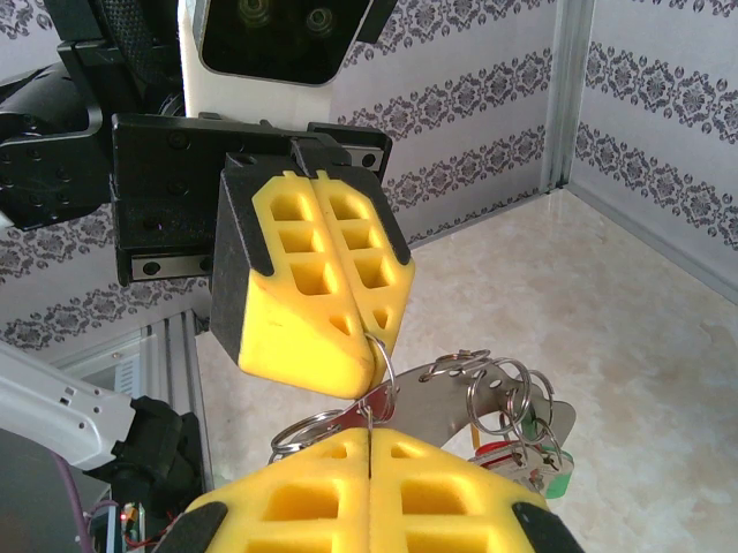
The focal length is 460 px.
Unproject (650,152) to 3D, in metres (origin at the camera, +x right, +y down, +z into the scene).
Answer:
(0.430, -0.197, 0.685)

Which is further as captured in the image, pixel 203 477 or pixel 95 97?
pixel 203 477

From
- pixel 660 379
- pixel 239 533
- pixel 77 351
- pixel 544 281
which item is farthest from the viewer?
pixel 77 351

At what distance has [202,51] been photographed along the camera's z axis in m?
0.131

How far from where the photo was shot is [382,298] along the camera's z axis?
0.124 metres

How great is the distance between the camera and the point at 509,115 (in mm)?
784

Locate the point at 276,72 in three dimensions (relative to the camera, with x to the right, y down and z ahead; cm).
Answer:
(-3.0, -6.7, 14.3)

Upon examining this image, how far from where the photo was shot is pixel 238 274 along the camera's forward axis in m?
0.120

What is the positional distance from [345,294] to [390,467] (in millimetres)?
54

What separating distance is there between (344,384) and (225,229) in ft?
0.178

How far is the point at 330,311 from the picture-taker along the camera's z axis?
11.5 centimetres

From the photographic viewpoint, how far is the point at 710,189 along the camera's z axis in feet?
2.023

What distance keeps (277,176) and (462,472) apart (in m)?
0.097

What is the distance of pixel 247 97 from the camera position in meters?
0.153

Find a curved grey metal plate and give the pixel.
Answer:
(461, 398)

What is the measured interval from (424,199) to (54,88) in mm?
667

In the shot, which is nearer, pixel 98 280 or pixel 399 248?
pixel 399 248

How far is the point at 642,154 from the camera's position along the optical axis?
69.9cm
